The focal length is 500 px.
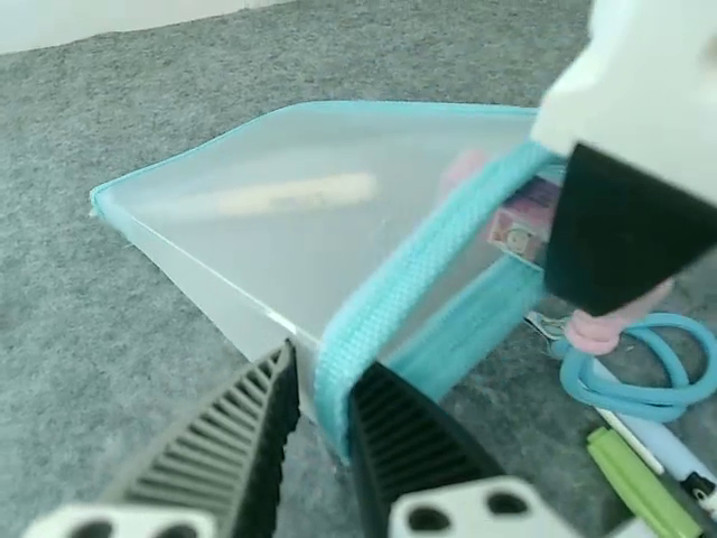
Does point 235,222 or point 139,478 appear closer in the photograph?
point 139,478

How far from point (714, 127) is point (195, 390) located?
0.199 m

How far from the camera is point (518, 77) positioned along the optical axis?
325 mm

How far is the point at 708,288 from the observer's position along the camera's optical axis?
21.9 cm

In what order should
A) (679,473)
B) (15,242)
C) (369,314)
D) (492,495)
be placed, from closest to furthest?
(492,495), (369,314), (679,473), (15,242)

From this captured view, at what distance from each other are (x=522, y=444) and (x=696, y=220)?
0.137m

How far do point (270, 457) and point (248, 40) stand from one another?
13.05 inches

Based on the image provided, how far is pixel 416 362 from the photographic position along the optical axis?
128 millimetres

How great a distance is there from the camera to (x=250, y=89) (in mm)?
329

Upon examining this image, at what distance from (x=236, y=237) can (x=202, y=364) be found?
0.202ft

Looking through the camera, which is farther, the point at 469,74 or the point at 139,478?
the point at 469,74

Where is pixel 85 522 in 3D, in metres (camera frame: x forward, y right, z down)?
(0.074, -0.040, 0.036)

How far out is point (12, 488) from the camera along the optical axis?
0.647ft

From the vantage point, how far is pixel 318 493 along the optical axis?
0.631 ft

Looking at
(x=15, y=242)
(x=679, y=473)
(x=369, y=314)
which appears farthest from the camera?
(x=15, y=242)

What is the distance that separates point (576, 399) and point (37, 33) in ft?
1.368

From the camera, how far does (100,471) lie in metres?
0.202

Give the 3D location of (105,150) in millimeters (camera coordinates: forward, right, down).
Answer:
(303, -151, -73)

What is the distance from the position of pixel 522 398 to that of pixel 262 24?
0.310 meters

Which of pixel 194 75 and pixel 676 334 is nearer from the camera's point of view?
pixel 676 334

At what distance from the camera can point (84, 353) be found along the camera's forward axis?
0.742ft

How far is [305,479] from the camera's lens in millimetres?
195

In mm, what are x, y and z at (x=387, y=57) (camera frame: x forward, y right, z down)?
(342, 19, -146)
